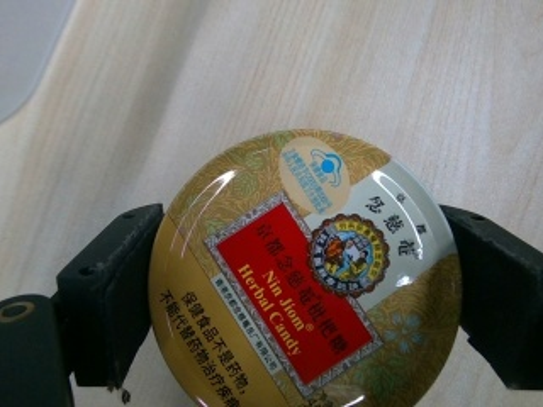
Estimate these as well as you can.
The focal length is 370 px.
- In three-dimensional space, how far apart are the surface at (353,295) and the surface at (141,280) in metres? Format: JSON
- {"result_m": 0.046}
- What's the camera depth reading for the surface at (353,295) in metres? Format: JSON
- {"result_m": 0.078}
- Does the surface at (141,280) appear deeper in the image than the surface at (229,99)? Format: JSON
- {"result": false}
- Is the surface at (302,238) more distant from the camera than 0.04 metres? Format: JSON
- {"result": true}
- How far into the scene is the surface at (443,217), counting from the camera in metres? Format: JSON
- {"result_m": 0.081}
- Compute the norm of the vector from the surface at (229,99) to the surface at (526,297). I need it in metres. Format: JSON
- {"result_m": 0.101}
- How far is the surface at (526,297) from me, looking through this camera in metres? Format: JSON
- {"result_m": 0.068}
